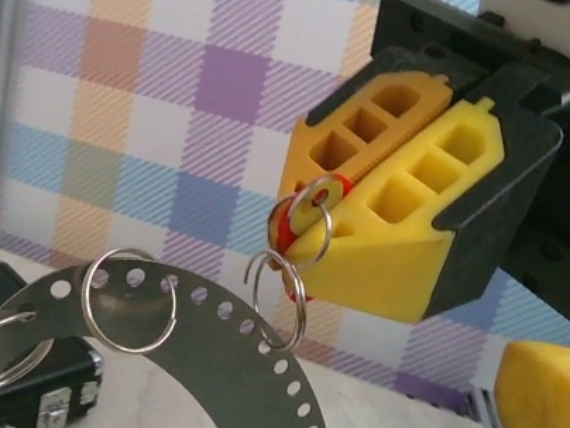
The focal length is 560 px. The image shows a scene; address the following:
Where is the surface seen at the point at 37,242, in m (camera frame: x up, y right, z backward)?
(-0.044, -0.382, -0.822)

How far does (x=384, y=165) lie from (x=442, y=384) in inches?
26.99

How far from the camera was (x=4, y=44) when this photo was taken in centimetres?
72.2

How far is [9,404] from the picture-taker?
415 mm

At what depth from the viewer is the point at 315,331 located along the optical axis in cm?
77.5

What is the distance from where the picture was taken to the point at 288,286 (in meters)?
0.140

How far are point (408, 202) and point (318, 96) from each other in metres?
0.579

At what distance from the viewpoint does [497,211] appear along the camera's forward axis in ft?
0.455

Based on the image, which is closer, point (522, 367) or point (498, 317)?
point (522, 367)

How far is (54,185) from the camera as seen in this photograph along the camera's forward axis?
795 millimetres

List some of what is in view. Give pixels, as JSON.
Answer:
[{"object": "keyring", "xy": [301, 314]}]

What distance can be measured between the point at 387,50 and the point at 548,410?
0.106m

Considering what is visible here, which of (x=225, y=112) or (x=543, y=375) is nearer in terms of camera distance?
(x=543, y=375)

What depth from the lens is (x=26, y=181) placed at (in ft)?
2.625

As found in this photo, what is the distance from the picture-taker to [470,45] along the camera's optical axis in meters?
0.165

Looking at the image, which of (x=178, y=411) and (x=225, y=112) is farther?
(x=225, y=112)

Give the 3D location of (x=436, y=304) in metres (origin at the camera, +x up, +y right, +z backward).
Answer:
(-0.023, 0.039, -0.153)

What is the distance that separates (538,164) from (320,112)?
5.5 centimetres
